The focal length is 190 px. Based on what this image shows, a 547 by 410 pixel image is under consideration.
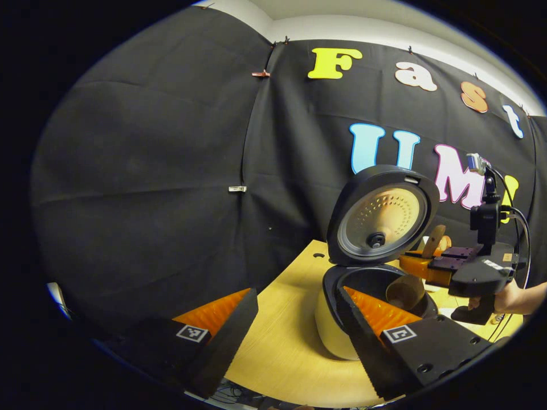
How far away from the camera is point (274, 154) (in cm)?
87.1

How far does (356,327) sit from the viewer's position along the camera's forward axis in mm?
78

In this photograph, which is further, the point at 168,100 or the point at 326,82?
the point at 326,82

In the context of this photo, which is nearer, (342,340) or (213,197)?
(342,340)

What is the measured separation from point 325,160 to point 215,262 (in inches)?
29.46

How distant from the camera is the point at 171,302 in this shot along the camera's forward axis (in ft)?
1.928

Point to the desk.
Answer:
(283, 348)

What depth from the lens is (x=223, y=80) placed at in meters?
0.609

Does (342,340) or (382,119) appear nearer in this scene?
(342,340)

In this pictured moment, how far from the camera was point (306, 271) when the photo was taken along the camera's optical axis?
1.908 ft

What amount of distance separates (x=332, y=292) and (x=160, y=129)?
707mm

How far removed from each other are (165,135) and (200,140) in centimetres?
15.8

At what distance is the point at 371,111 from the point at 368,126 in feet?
0.305

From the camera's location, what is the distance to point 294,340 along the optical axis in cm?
29.3

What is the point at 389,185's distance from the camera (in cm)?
25.5

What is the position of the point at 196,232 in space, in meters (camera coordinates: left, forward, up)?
(0.322, 0.705, -0.127)

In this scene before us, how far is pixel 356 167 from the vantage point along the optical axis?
723 mm

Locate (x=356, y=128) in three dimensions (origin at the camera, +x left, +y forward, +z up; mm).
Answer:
(-360, 684, 390)
